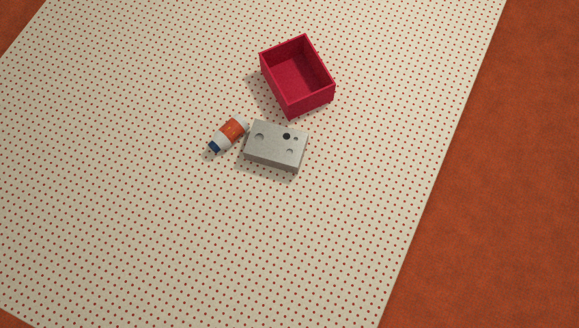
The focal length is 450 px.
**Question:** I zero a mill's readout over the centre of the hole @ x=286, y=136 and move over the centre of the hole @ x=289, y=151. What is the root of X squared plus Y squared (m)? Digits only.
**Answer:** 0.04

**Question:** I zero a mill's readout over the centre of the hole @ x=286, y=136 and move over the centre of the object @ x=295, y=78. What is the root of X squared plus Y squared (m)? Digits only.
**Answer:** 0.16

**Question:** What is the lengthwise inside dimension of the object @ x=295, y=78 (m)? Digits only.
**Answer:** 0.15

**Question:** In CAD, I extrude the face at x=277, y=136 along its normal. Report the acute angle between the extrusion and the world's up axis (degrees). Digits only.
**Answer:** 0

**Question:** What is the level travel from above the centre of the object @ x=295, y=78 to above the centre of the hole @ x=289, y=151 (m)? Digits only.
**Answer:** 0.20

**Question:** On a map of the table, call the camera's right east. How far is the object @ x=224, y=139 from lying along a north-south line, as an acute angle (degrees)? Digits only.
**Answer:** 46

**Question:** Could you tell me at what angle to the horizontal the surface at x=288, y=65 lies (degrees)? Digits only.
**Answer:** 0

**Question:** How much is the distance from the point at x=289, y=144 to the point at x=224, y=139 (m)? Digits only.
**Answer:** 0.15

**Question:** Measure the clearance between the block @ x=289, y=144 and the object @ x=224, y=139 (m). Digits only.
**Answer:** 0.01

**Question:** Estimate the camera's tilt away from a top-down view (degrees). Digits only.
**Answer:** 19

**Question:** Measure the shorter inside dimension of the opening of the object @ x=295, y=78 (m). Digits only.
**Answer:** 0.11

